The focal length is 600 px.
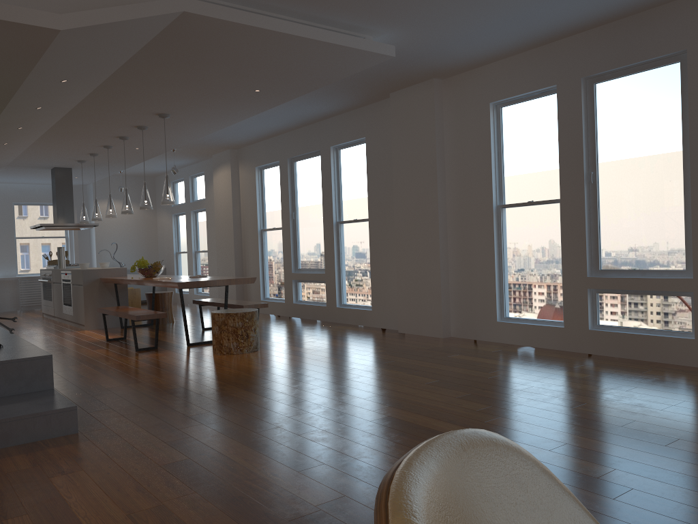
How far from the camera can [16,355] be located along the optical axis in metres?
3.88

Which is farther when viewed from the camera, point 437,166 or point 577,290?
point 437,166

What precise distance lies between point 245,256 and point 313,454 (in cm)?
740

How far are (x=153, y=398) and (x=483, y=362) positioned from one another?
2569 mm

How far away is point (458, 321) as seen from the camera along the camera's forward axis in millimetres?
6313

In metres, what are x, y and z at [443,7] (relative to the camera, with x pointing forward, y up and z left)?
(4.42, 1.86, -0.69)

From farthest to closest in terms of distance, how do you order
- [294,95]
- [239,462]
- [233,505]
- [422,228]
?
1. [422,228]
2. [294,95]
3. [239,462]
4. [233,505]

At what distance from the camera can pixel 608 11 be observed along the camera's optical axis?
182 inches

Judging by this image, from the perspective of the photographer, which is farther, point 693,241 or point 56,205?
point 56,205

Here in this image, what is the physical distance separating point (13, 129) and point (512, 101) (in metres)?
5.14

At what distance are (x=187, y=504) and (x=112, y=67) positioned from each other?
376 cm

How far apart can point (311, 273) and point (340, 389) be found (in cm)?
438

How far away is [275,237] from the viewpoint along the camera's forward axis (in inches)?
369

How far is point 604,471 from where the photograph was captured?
2.52 metres

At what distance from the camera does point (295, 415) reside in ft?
11.7

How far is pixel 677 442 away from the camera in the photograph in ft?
9.32

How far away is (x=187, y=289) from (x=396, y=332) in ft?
21.6

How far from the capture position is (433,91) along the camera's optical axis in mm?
6286

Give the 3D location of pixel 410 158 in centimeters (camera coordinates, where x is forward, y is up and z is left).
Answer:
(660, 113, -67)

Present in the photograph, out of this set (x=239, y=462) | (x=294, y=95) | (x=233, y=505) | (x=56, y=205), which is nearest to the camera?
(x=233, y=505)

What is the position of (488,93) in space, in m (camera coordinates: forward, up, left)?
(5.87, 1.64, -1.35)

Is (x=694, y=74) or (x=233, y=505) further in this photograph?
(x=694, y=74)

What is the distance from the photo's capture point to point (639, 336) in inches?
189
